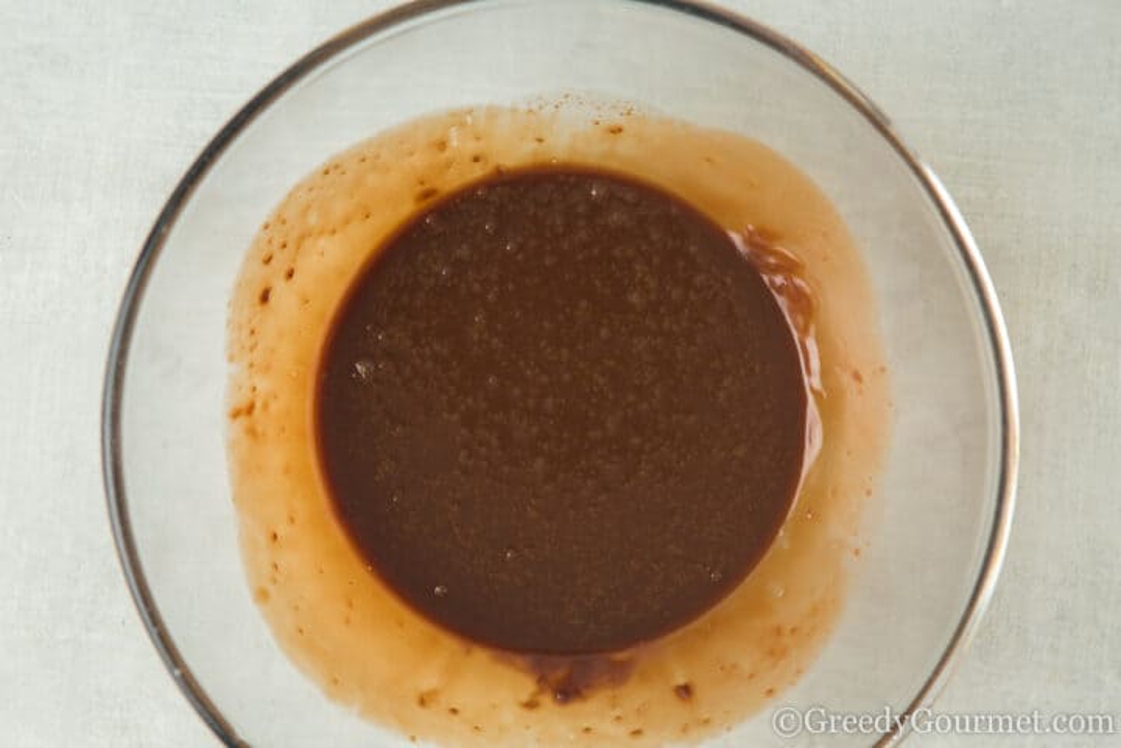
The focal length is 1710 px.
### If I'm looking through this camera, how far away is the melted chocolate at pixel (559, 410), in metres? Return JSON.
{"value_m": 0.426}

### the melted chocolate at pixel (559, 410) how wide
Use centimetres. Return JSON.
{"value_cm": 12.3}

